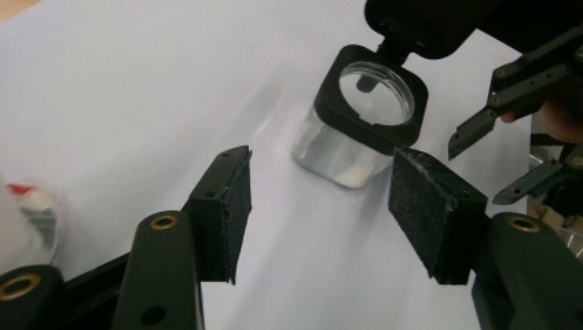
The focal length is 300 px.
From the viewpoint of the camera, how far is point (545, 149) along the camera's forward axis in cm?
131.4

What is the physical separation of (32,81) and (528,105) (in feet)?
1.269

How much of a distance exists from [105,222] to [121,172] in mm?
38

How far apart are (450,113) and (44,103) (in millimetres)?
386

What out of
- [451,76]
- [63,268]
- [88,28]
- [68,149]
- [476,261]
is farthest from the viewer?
[451,76]

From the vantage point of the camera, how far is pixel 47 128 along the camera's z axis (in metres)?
0.221

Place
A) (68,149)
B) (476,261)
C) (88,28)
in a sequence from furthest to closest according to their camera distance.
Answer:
(88,28) > (68,149) > (476,261)

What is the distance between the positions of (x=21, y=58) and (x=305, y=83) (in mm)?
242

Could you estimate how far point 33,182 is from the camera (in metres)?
0.203

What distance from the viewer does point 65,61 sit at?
0.249 meters

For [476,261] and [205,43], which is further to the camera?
[205,43]

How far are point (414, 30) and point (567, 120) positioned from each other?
0.133m

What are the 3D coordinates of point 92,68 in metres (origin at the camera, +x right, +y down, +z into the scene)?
(-0.170, -0.083, 0.252)

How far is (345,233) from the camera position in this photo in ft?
0.798

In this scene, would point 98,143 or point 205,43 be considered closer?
point 98,143

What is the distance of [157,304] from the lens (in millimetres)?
49

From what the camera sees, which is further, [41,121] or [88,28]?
[88,28]

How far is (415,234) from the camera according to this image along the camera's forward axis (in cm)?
8.8

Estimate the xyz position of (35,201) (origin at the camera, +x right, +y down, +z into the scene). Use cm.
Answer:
(-17.1, 2.4, 19.8)

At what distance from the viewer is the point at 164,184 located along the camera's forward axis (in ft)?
0.737

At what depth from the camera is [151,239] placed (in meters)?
0.064

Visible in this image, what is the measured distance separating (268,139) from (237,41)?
11.7 cm

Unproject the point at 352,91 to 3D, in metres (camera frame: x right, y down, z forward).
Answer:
(0.047, -0.057, 0.230)
